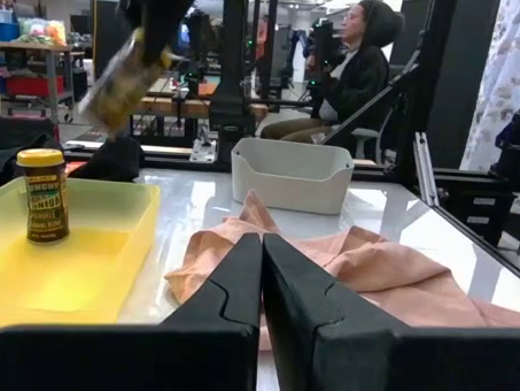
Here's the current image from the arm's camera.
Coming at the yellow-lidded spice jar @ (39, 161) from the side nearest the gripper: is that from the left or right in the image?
right

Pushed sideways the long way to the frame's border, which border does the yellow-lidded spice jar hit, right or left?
right

